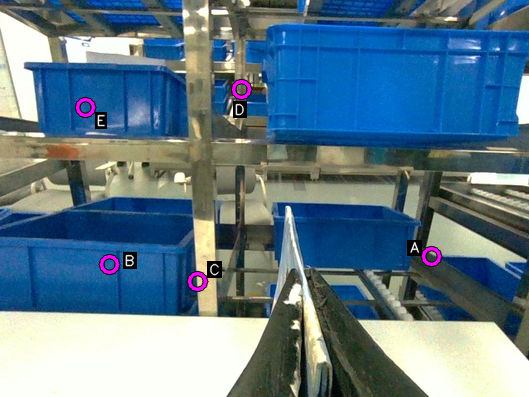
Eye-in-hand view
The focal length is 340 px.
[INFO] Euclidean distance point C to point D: 76.6cm
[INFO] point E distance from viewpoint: 81.3cm
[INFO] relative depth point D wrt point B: 46.9cm
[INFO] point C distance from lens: 62.1cm
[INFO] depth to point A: 108.1cm
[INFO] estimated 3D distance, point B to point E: 40.5cm
